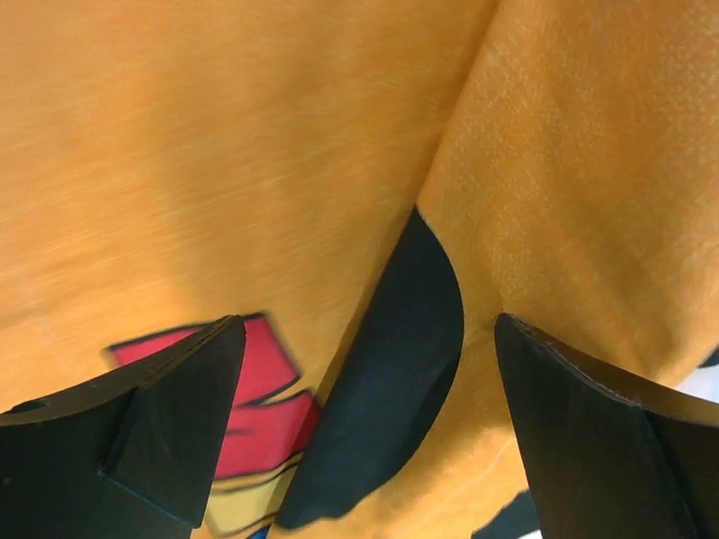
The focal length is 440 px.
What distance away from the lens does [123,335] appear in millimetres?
170

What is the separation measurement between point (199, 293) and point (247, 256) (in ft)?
0.080

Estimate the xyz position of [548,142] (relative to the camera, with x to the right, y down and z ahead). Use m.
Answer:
(0.055, -0.039, 0.132)

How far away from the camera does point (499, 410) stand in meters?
0.159

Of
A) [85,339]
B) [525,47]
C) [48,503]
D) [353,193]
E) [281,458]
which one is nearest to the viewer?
[48,503]

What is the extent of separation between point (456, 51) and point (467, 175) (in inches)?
1.49

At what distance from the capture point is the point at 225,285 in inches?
6.38

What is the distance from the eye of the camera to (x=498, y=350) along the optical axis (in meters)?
0.146

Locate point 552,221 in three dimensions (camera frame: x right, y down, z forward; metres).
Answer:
(0.058, -0.015, 0.136)

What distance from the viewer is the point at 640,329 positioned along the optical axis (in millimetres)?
130

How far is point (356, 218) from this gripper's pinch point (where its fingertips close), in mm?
37

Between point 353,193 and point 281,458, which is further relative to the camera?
point 281,458

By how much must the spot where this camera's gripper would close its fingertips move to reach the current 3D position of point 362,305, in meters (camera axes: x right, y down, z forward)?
(-0.002, -0.006, 0.016)

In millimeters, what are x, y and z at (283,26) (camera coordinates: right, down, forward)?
(-25, -74, 131)

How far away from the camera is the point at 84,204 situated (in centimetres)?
15.1

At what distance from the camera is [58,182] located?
0.485ft

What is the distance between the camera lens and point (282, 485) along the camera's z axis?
19.8 cm

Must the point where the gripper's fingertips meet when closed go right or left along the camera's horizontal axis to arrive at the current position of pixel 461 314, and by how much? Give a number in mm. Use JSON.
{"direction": "right", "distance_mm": 33}

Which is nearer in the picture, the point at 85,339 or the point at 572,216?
the point at 572,216

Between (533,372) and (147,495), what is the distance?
9.4 centimetres

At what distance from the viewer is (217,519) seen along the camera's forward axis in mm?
204

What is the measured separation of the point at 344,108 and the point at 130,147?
0.072 meters

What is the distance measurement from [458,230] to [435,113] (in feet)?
0.126

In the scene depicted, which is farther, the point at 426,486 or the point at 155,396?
the point at 426,486

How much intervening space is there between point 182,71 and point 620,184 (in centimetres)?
13.6

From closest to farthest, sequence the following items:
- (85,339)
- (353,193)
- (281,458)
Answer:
(353,193), (85,339), (281,458)

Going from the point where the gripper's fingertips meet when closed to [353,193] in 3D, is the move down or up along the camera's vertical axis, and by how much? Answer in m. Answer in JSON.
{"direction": "up", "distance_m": 0.045}
